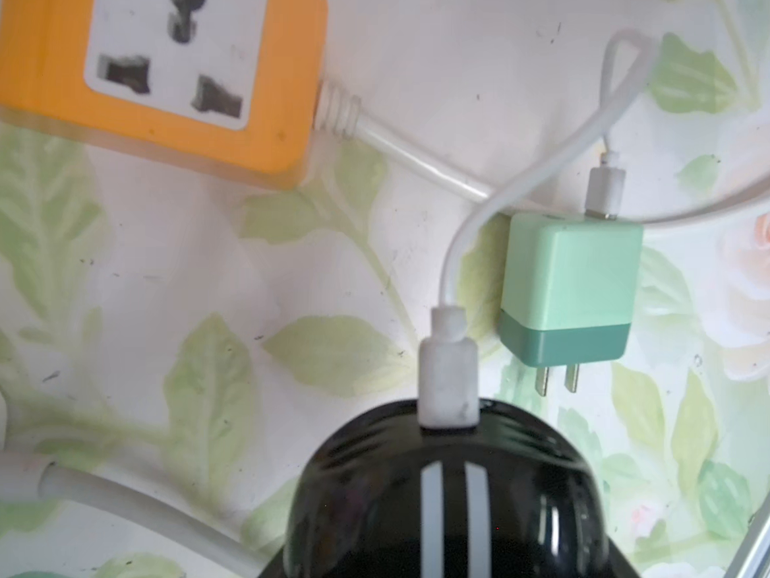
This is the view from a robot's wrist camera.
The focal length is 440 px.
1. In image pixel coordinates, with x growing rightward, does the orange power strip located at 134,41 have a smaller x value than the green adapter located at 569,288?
yes
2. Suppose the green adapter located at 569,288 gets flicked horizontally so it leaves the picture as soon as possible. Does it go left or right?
right
